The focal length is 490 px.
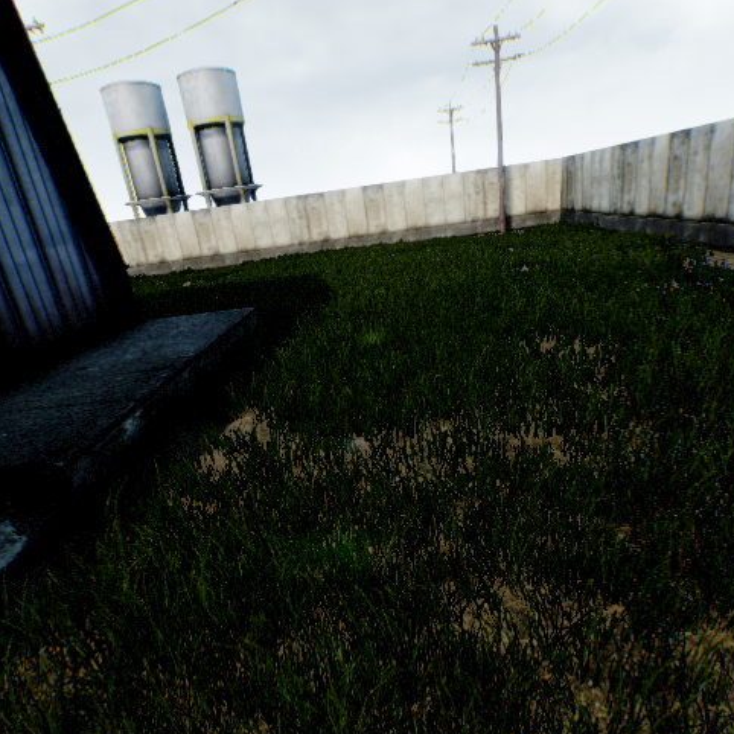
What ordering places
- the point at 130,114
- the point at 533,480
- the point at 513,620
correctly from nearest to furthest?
the point at 513,620 < the point at 533,480 < the point at 130,114

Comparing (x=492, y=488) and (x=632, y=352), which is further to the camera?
(x=632, y=352)

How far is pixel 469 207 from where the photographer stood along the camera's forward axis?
30397 millimetres

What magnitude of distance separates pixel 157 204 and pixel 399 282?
95.8 ft

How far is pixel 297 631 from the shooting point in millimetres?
3423

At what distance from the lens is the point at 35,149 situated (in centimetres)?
1045

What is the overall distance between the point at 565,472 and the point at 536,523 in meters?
1.23

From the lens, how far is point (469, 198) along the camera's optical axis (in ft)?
99.2

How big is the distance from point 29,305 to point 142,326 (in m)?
3.02

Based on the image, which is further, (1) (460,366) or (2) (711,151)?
(2) (711,151)

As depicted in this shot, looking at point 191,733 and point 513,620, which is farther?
point 513,620

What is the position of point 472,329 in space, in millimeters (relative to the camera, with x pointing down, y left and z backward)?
(-730, -2098, -9751)

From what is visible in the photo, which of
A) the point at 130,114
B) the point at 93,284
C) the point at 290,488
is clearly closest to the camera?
the point at 290,488

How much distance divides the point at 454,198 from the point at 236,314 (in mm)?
21708

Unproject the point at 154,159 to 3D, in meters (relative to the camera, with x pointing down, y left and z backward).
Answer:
(-15.13, 15.55, -36.04)

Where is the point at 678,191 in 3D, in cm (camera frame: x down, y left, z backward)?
(-623, -1107, -1766)

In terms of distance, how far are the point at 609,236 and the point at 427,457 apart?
18070 mm

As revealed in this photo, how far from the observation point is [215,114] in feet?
114

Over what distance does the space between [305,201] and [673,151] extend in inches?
783

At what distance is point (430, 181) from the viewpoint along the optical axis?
98.6 feet

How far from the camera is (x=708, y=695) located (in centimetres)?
281

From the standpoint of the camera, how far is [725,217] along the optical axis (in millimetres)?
15261

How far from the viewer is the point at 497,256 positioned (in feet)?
61.1
